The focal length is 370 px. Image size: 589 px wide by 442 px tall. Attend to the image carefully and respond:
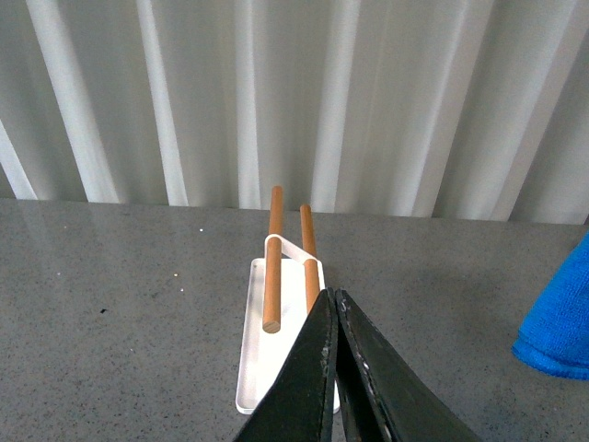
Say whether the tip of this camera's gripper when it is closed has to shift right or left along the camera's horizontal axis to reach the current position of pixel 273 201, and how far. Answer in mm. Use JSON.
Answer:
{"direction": "left", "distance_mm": 35}

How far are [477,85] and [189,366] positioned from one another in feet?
2.038

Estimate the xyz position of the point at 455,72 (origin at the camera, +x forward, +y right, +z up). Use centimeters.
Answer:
(57.2, 25.2, 24.2)

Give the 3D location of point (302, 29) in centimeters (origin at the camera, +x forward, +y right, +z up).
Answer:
(56.2, 1.2, 30.2)

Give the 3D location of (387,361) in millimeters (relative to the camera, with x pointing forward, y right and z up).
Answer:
(71, 18, -26)

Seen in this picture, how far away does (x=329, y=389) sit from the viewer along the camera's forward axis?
0.213 feet

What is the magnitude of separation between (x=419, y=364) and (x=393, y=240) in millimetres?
267

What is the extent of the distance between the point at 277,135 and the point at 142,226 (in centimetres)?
28.9

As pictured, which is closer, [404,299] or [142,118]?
[404,299]

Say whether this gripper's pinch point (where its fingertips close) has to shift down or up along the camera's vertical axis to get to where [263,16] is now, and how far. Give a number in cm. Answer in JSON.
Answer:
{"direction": "up", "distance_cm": 32.2}

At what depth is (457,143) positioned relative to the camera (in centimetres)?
68.8

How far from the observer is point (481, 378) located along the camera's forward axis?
412 mm

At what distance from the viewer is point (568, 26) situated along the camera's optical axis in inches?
20.63

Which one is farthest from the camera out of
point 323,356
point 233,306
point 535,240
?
point 535,240

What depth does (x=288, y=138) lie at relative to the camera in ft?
2.166

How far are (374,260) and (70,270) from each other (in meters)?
0.465

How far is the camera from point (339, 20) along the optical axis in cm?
53.6

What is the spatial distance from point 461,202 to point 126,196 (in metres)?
0.679

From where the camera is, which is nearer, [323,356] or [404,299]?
[323,356]

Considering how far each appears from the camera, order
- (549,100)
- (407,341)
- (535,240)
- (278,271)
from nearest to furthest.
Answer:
1. (278,271)
2. (407,341)
3. (549,100)
4. (535,240)

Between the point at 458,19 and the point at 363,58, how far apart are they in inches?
5.59

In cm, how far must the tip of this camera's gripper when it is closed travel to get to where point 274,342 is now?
35.8

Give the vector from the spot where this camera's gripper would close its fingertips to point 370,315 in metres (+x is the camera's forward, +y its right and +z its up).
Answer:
(0.388, 0.092, -0.097)

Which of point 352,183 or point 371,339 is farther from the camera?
point 352,183

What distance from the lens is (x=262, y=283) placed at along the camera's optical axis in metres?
0.529

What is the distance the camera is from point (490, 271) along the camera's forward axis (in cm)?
58.9

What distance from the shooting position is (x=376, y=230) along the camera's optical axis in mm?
682
